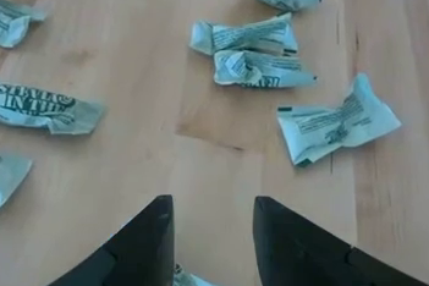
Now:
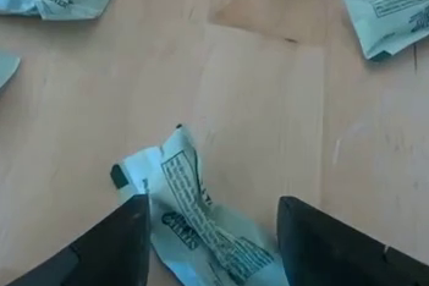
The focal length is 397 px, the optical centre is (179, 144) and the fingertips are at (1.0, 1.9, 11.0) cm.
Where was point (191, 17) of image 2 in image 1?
[162, 129]
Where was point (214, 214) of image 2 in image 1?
[179, 281]
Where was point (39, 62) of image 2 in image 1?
[46, 165]
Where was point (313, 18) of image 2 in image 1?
[256, 131]
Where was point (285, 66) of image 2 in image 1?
[233, 169]
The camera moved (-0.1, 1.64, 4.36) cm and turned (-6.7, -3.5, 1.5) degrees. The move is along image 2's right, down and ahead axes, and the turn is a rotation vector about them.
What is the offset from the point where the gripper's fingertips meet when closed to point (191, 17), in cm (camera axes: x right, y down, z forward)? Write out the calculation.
In image 1: (162, 129)
Lens distortion: small
Without the rotation = (162, 129) rotated by (6.7, 3.5, -1.5) degrees = (185, 82)
Shift in y = 82 - 17 = 65 px
Pixels from centre = 82 - 144 = -62 px
Depth = (focal length * move down - pixels from centre * move ahead) / shift = (397 * 1.64 - (-62) * 4.36) / 65 = (651.08 - (-270.32)) / 65 = 921.4 / 65 = 14.2 cm
Right of the camera = (x - centre x) * depth / focal length = (191 - 179) * 14.2 / 397 = 0.4 cm
Down from the camera = (y - centre y) * depth / focal length = (17 - 144) * 14.2 / 397 = -4.5 cm
Offset = (right, down, depth) - fingertips = (0.4, -4.5, 14.2) - (1.0, 1.9, 11.0) = (-0.6, -6.4, 3.2) cm
Between the fingers? no
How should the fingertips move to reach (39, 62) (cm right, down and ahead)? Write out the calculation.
In image 1: (46, 165)
Lens distortion: small
Without the rotation = (46, 165) rotated by (6.7, 3.5, -1.5) degrees = (72, 122)
Shift in y = 122 - 62 = 60 px
Pixels from centre = 122 - 144 = -22 px
Depth = (focal length * move down - pixels from centre * move ahead) / shift = (397 * 1.64 - (-22) * 4.36) / 60 = (651.08 - (-95.92)) / 60 = 747 / 60 = 12.4 cm
Right of the camera = (x - centre x) * depth / focal length = (39 - 179) * 12.4 / 397 = -4.4 cm
Down from the camera = (y - centre y) * depth / focal length = (62 - 144) * 12.4 / 397 = -2.6 cm
Offset = (right, down, depth) - fingertips = (-4.4, -2.6, 12.4) - (1.0, 1.9, 11.0) = (-5.4, -4.5, 1.4) cm
Between the fingers? no
